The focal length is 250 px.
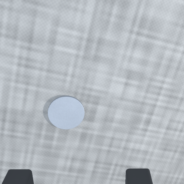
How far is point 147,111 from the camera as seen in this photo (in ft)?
0.527

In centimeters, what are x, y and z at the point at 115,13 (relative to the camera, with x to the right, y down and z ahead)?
(1.3, -4.4, 13.7)

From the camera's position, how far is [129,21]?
0.139 meters

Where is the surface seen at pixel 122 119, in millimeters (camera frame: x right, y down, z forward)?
(20, 18, 161)

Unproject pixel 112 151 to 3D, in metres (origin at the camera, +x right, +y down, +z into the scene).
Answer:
(0.015, 0.042, 0.170)

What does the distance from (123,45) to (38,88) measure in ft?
0.187

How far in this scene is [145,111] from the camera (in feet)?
0.527

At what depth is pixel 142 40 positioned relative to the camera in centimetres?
14.3

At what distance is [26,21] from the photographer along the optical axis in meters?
0.135

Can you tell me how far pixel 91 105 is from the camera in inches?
6.15

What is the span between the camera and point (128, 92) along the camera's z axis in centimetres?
15.5

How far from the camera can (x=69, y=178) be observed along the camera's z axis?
17.6 cm

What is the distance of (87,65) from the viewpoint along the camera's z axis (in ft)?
0.480
